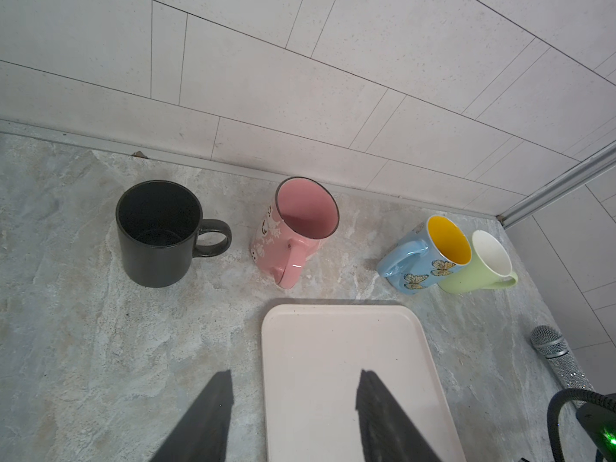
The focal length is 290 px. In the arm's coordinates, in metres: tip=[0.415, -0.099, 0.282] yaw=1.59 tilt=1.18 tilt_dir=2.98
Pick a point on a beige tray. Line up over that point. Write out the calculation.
Beige tray: at (322, 342)
Spot straight below the gripper: (192, 434)
Error right in the picture ≈ 0.147 m
Error up in the picture ≈ 0.097 m
Picture right, in the arm's axes = (cos(yaw), sin(yaw)) = (cos(1.59), sin(1.59)) = (-0.019, 1.000)
Picture up, in the arm's axes = (-sin(yaw), cos(yaw)) = (-1.000, -0.019)
Move = error right × picture right + error up × picture up = 0.147 × (-0.019, 1.000) + 0.097 × (-1.000, -0.019) = (-0.100, 0.145) m
Goal = tip + move = (0.415, -0.099) + (-0.100, 0.145) = (0.315, 0.046) m
Length of the move = √((-0.100)² + 0.145²) = 0.176 m
Already lined up (within 0.02 m)? 0.176 ≥ 0.02, so no
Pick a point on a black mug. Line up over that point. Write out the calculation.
Black mug: at (160, 221)
Spot straight below the gripper: (192, 434)
Error right in the picture ≈ -0.085 m
Error up in the picture ≈ 0.199 m
Picture right, in the arm's axes = (cos(yaw), sin(yaw)) = (cos(1.59), sin(1.59)) = (-0.019, 1.000)
Picture up, in the arm's axes = (-sin(yaw), cos(yaw)) = (-1.000, -0.019)
Move = error right × picture right + error up × picture up = -0.085 × (-0.019, 1.000) + 0.199 × (-1.000, -0.019) = (-0.197, -0.089) m
Goal = tip + move = (0.415, -0.099) + (-0.197, -0.089) = (0.218, -0.188) m
Length of the move = √((-0.197)² + (-0.089)²) = 0.216 m
Already lined up (within 0.02 m)? 0.216 ≥ 0.02, so no
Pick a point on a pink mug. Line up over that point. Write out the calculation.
Pink mug: at (301, 218)
Spot straight below the gripper: (192, 434)
Error right in the picture ≈ 0.091 m
Error up in the picture ≈ 0.231 m
Picture right, in the arm's axes = (cos(yaw), sin(yaw)) = (cos(1.59), sin(1.59)) = (-0.019, 1.000)
Picture up, in the arm's axes = (-sin(yaw), cos(yaw)) = (-1.000, -0.019)
Move = error right × picture right + error up × picture up = 0.091 × (-0.019, 1.000) + 0.231 × (-1.000, -0.019) = (-0.233, 0.087) m
Goal = tip + move = (0.415, -0.099) + (-0.233, 0.087) = (0.182, -0.012) m
Length of the move = √((-0.233)² + 0.087²) = 0.249 m
Already lined up (within 0.02 m)? 0.249 ≥ 0.02, so no
